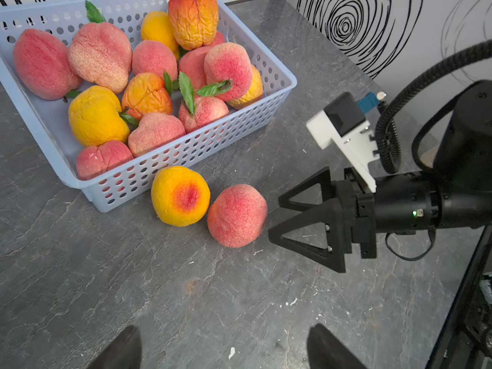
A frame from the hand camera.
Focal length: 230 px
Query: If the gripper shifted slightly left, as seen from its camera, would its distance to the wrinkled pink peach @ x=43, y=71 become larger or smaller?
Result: smaller
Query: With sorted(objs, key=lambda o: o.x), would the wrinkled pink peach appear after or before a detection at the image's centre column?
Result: before
